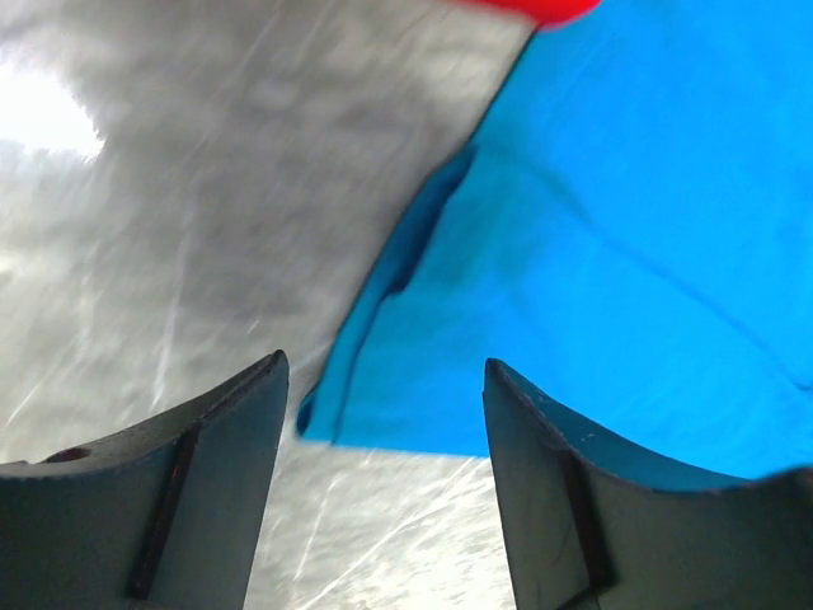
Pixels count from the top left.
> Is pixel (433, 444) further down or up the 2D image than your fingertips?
In the 2D image, pixel (433, 444) appears further down.
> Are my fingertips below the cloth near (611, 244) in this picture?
Yes.
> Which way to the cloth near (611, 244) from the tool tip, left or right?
Hmm, right.
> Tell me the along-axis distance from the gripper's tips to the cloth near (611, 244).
It's 0.068 m.
